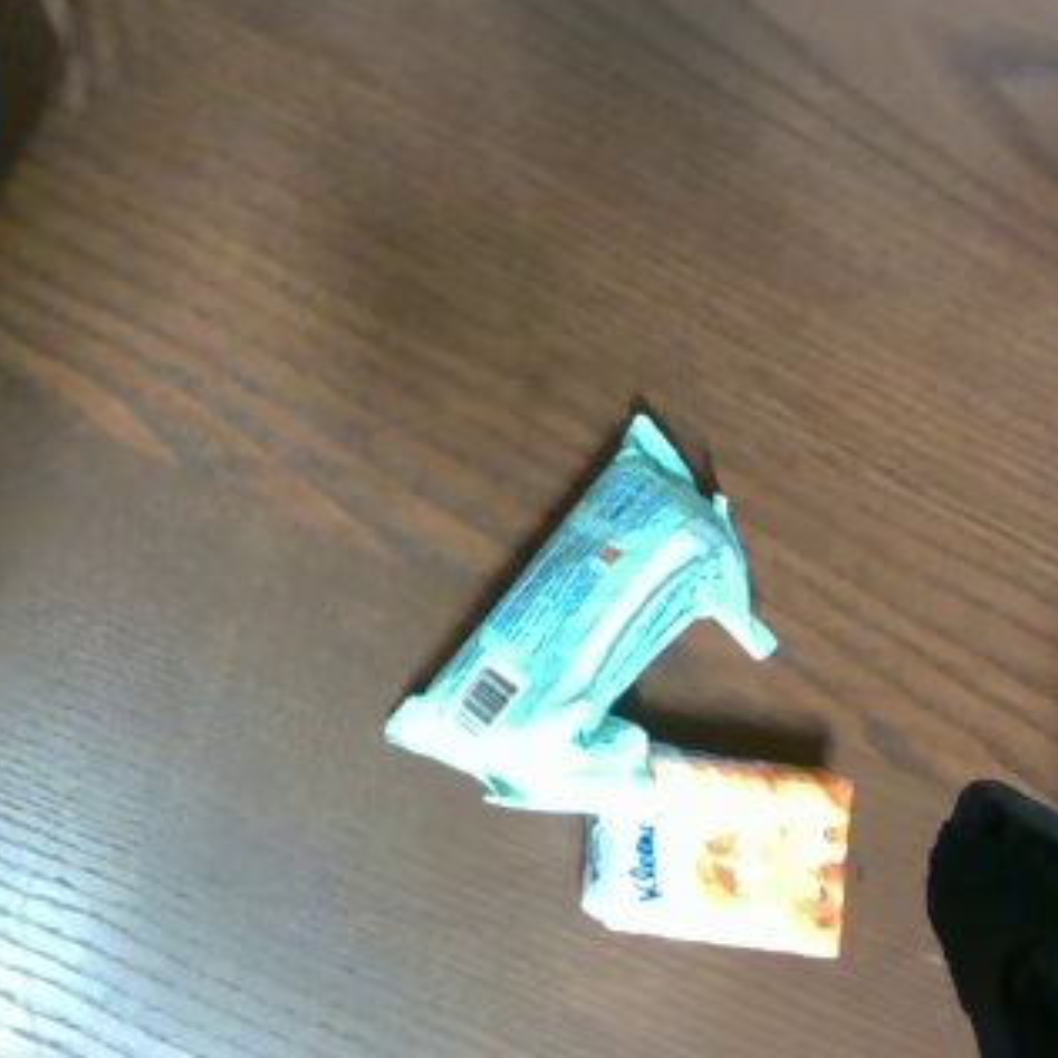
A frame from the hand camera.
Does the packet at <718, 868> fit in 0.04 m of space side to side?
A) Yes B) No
B
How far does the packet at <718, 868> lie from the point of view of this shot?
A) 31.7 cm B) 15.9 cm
A
